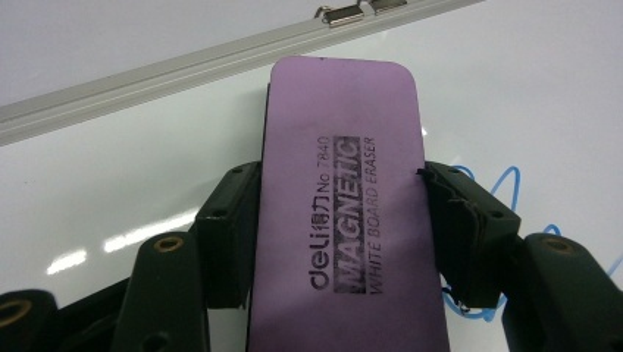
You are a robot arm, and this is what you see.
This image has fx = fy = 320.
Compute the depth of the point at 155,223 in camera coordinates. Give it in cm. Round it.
11 cm
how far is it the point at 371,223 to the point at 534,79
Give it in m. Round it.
0.13 m
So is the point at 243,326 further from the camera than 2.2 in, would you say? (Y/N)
Y
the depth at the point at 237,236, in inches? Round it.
3 in
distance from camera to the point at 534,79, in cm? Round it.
15 cm
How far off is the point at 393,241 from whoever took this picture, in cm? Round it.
8 cm
